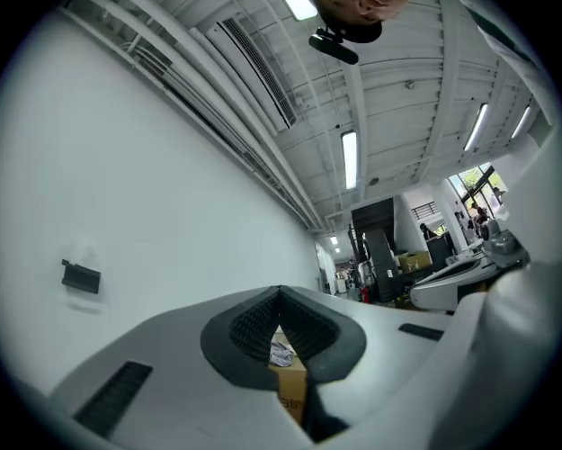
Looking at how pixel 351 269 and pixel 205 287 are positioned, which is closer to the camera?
pixel 205 287

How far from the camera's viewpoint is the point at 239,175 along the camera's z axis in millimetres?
1625

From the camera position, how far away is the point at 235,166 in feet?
5.212

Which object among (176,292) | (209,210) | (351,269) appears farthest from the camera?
(351,269)

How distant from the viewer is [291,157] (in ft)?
6.916

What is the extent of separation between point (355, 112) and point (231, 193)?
6.140 feet

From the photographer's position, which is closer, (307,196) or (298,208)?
(307,196)

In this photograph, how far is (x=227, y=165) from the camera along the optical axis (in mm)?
1441

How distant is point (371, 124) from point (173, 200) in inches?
102.89

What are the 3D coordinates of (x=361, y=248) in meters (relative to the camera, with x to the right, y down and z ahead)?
(2.394, 0.722, 3.723)

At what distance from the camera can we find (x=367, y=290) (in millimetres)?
2856

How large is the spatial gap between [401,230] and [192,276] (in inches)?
176.21

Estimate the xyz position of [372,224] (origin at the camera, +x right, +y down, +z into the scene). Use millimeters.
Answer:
(2644, -1, 3510)

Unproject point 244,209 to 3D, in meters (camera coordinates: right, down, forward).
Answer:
(-0.423, -0.180, 1.514)

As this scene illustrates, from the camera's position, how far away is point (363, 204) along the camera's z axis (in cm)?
328.2

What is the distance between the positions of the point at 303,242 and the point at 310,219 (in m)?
0.633

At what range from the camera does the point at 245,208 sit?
1538mm

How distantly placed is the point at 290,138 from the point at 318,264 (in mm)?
3573

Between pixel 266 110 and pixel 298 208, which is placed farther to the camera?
pixel 298 208

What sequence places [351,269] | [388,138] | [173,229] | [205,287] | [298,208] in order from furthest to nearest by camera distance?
1. [351,269]
2. [298,208]
3. [388,138]
4. [205,287]
5. [173,229]

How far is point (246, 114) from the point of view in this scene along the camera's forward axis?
1.089m

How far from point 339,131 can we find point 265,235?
72.67 inches

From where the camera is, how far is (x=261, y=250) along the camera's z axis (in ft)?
5.145
